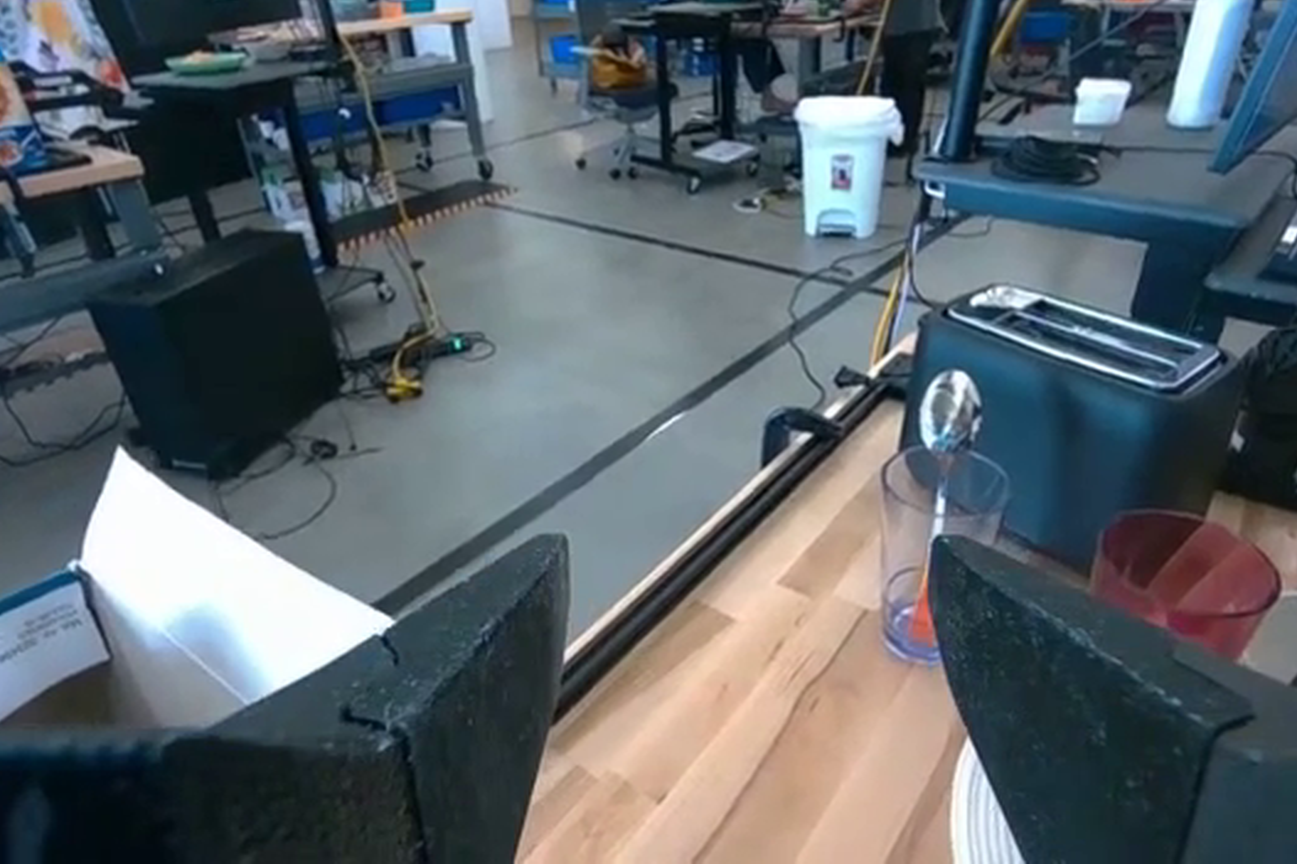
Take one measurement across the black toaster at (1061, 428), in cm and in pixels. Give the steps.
Actual size ~ 20.3 cm
Endpoints: (1027, 541), (1098, 311)
Size in pixels = sqrt((1098 - 1027)**2 + (541 - 311)**2) = 241 px
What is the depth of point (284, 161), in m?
3.831
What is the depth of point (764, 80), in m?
4.738
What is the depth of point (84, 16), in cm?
397.8
